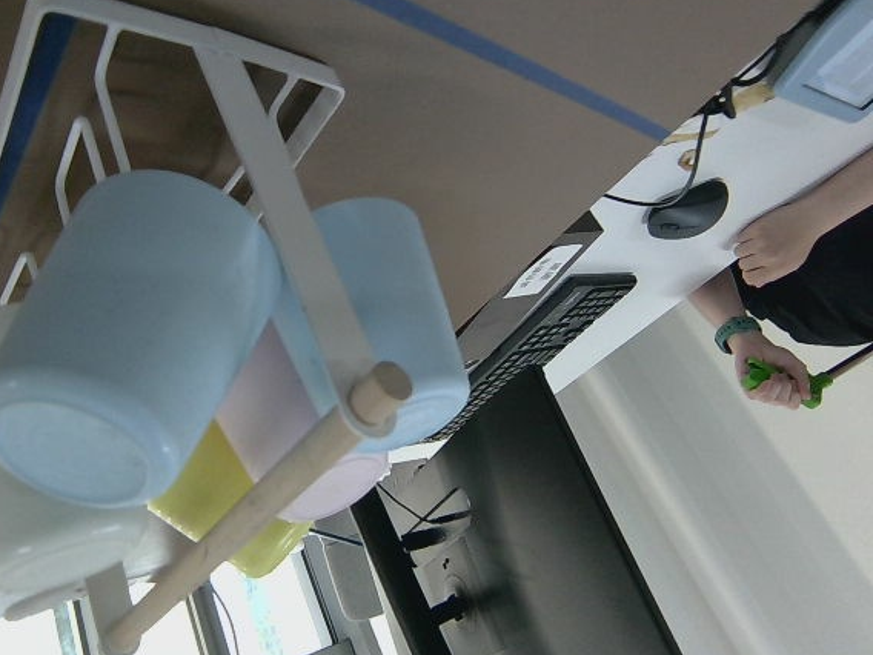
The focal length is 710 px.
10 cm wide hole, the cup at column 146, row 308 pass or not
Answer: Yes.
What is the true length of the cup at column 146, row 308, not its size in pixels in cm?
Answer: 10.1 cm.
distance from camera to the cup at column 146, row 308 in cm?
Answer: 19.1 cm.
